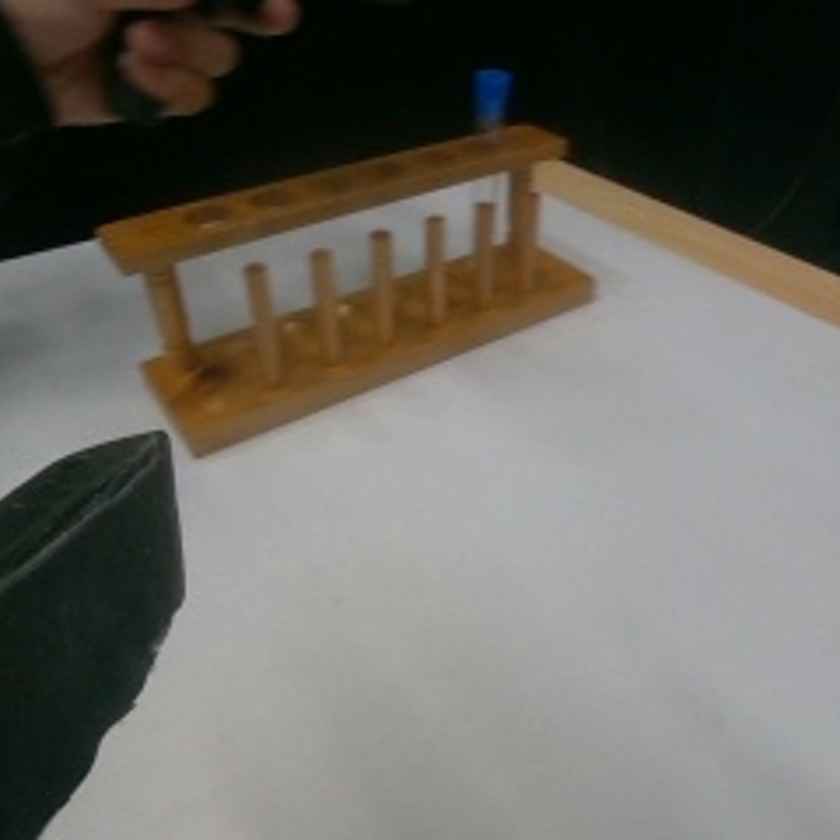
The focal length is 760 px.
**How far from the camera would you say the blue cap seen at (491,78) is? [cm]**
37.7 cm

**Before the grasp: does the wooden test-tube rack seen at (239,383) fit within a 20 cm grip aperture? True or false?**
true

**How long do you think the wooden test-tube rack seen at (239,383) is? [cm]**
19.7 cm

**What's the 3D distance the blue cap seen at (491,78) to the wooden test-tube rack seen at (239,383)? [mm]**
194 mm

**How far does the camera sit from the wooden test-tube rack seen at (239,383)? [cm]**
35.3 cm

